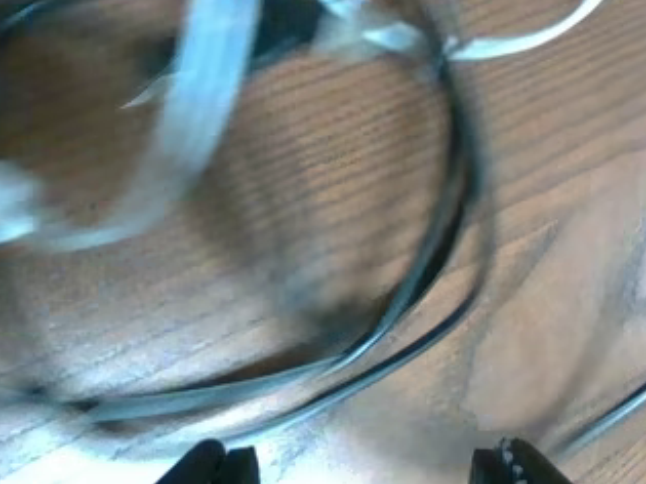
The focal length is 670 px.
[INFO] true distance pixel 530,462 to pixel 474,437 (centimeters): 15.5
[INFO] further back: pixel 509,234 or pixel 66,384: pixel 509,234
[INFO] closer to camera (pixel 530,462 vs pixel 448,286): pixel 530,462
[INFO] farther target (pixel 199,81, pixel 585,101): pixel 585,101
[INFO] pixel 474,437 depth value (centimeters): 23.2
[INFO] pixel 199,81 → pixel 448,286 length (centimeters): 10.6
